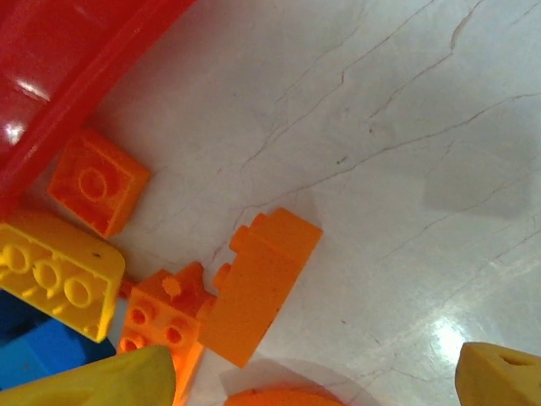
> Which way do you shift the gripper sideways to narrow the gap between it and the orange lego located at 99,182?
left
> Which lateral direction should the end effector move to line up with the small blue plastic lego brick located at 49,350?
left
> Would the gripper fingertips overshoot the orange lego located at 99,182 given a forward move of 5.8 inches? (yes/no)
yes
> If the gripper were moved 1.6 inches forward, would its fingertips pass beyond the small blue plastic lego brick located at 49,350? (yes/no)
no
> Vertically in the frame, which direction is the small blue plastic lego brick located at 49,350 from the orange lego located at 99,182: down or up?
down
